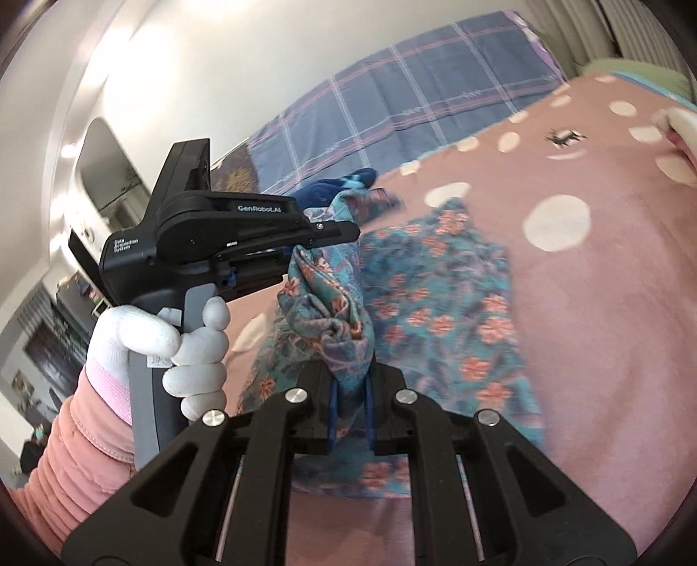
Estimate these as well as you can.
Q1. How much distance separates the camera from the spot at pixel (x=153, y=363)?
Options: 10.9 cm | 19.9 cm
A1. 10.9 cm

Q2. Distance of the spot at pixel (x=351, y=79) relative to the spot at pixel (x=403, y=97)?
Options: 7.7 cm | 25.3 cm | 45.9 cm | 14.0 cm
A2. 25.3 cm

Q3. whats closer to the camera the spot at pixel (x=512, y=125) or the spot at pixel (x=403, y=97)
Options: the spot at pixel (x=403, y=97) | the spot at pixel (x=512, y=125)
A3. the spot at pixel (x=512, y=125)

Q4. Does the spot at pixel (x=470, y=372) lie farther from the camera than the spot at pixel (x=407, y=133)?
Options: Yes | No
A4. No

